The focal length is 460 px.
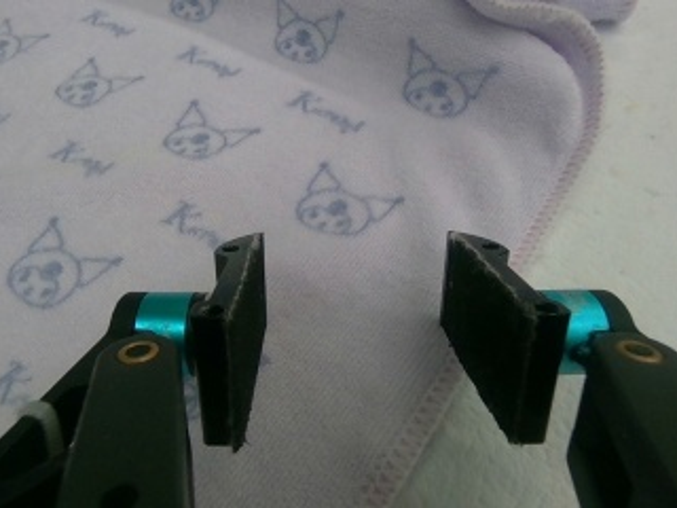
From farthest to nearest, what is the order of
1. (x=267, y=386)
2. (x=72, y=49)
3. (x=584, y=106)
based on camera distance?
1. (x=72, y=49)
2. (x=584, y=106)
3. (x=267, y=386)

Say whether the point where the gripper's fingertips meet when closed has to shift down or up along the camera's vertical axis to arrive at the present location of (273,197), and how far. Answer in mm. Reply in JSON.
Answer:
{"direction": "up", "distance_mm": 23}

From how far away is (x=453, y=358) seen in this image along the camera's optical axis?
0.095 m

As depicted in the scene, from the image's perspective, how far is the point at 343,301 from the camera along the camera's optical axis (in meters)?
0.107

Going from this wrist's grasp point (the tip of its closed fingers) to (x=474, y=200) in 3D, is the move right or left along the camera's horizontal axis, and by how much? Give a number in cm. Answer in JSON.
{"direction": "right", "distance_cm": 3.4}

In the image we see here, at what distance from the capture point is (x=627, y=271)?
0.409ft

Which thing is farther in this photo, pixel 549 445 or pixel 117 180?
pixel 117 180

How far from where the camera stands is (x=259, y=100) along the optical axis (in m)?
0.166

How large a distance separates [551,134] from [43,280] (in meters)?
0.146

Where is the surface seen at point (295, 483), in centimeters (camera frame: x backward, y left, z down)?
(-8.5, 0.8, 4.3)

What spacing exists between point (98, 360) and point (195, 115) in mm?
123

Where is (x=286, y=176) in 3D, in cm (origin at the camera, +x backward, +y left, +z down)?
(-14.1, 1.6, -2.4)

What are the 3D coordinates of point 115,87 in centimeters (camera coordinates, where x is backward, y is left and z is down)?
(-17.5, 8.8, -6.6)

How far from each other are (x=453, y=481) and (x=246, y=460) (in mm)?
43

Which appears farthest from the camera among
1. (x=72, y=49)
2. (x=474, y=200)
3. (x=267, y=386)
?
(x=72, y=49)

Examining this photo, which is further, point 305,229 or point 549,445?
point 305,229

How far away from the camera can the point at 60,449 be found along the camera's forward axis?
0.198 feet

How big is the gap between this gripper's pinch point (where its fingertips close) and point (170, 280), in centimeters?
4.5

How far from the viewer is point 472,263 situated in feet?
0.284

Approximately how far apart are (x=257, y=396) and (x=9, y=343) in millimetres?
66

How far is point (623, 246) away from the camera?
0.129 meters

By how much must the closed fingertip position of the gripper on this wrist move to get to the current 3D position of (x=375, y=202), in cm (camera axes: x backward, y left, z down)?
(-1.5, -0.9, -2.1)

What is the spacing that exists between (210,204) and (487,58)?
0.099 meters

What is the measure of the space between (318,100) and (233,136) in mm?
33

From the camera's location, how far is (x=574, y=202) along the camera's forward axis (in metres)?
0.136

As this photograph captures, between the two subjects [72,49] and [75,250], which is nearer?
[75,250]

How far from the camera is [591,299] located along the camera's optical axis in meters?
0.078
